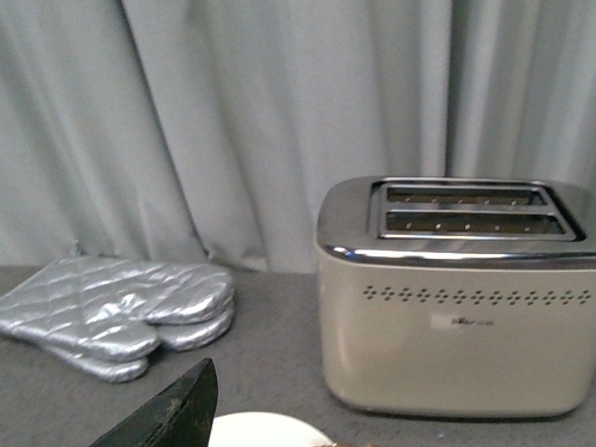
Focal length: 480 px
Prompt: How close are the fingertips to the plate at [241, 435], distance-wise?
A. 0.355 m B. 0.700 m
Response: A

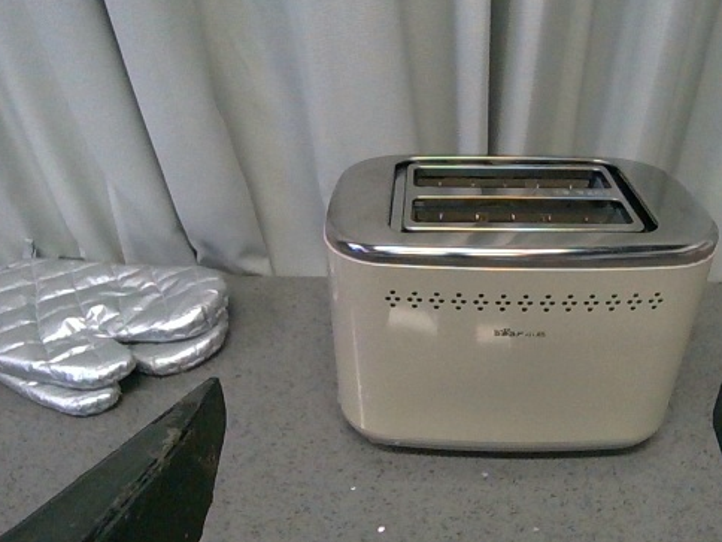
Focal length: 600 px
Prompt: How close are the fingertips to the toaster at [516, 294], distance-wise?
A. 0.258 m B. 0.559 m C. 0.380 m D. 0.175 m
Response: A

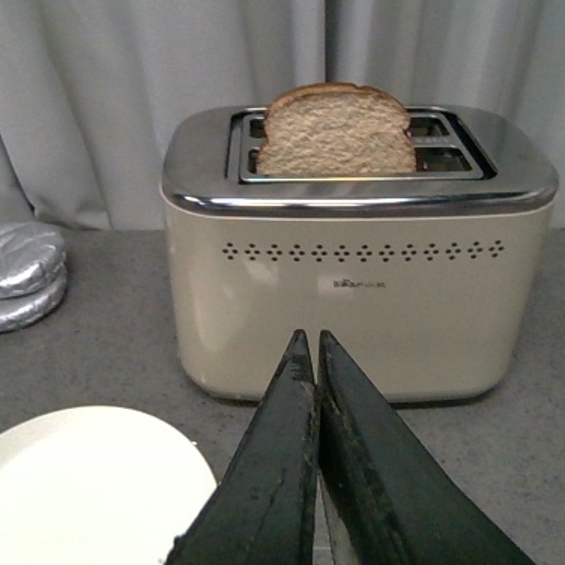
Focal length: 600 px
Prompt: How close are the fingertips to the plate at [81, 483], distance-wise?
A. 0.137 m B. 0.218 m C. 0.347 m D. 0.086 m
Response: C

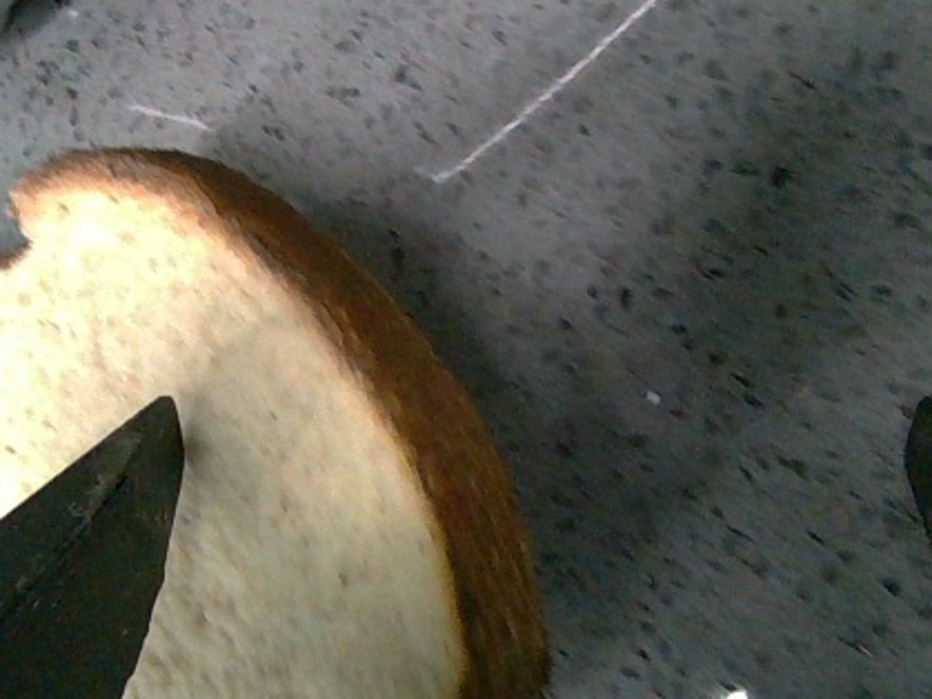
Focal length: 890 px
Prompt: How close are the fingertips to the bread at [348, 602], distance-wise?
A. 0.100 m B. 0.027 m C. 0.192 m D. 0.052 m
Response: B

